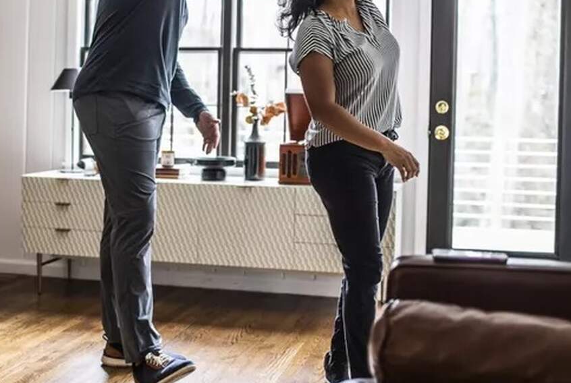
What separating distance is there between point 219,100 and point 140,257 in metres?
1.98

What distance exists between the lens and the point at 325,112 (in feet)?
7.29

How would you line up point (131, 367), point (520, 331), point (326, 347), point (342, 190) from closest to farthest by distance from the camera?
point (520, 331), point (342, 190), point (131, 367), point (326, 347)

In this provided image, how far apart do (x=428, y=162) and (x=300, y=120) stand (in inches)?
30.2

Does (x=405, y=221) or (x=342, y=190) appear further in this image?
(x=405, y=221)

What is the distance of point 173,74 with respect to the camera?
9.12ft

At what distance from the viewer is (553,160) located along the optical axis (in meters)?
4.16

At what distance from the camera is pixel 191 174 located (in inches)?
173

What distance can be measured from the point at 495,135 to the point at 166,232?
1.77 meters

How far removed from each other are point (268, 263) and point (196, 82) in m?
1.21

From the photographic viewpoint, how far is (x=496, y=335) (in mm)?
1381

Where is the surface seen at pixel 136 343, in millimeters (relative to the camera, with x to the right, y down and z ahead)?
(-490, 498, 2658)

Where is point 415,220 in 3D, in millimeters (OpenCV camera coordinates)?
(684, 150, 4262)

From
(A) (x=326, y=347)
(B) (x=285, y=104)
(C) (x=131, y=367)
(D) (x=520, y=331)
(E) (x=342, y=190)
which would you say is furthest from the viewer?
(B) (x=285, y=104)

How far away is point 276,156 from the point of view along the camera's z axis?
14.5 feet

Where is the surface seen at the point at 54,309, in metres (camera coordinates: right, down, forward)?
(-1.11, 0.57, 3.89)

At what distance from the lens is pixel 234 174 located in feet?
14.5

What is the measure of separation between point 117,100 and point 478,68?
2.28 meters

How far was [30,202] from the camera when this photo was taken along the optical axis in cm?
420

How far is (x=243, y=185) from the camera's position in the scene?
154 inches

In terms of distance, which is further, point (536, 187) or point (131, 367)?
point (536, 187)

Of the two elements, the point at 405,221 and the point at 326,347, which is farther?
the point at 405,221

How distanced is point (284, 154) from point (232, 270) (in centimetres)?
80
